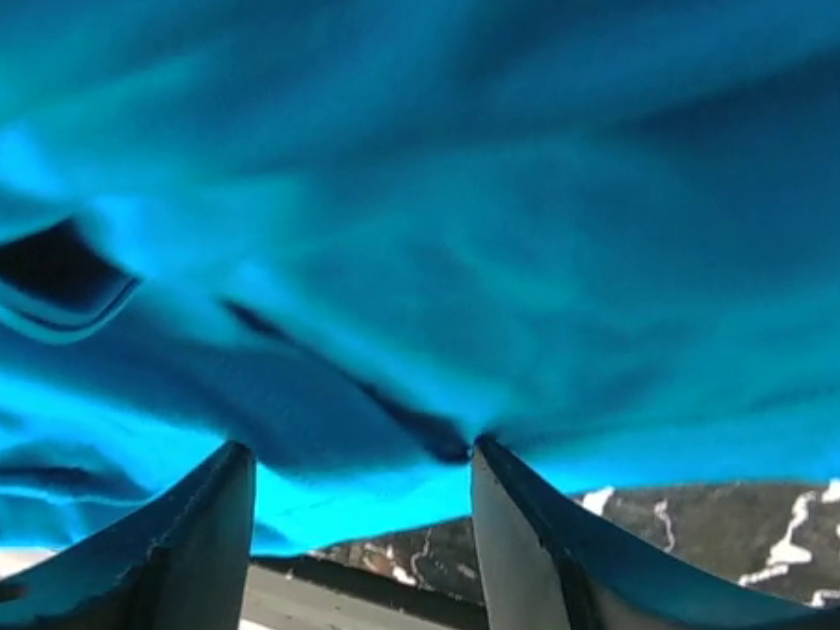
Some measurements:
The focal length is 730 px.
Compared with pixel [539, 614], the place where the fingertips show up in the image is higher.
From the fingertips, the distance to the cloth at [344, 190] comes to 2.7 in.
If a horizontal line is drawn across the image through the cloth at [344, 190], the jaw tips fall below it.
